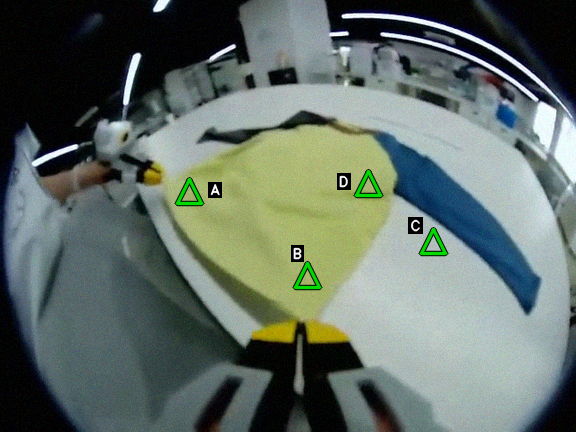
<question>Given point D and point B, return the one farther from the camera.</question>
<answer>Point D</answer>
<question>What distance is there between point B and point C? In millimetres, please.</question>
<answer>155mm</answer>
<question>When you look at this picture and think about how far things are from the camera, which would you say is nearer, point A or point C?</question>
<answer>Point C</answer>
